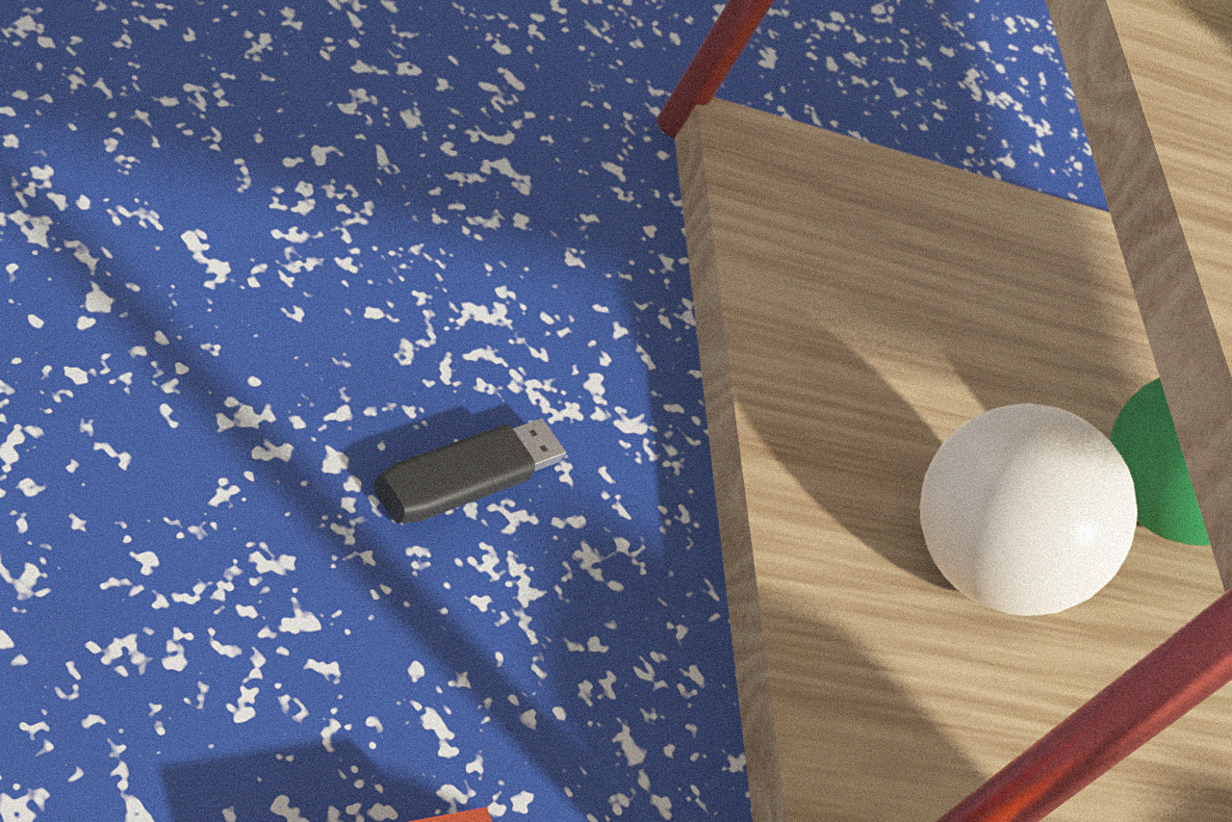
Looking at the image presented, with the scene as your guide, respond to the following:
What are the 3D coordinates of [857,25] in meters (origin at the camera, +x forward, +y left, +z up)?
(0.687, -0.089, 0.142)

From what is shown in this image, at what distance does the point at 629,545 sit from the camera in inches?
19.52

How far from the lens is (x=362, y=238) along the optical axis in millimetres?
521

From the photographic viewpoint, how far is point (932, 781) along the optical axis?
47.0 centimetres

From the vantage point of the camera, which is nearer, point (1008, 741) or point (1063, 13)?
point (1063, 13)

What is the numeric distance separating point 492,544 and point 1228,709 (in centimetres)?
21.9

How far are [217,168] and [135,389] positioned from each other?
8.2 cm

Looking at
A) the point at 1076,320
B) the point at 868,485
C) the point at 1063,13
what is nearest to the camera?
the point at 1063,13

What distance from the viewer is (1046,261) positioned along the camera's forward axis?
0.622m

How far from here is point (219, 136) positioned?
521 mm

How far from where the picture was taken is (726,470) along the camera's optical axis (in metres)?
0.516

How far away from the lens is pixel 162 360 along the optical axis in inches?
18.41

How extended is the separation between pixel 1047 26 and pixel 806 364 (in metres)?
0.272

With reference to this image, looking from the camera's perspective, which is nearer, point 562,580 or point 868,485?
point 562,580

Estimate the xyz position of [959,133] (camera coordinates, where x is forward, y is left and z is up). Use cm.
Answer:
(67.3, -12.4, 10.0)

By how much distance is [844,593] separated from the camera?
0.495m

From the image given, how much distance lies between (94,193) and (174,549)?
0.109m
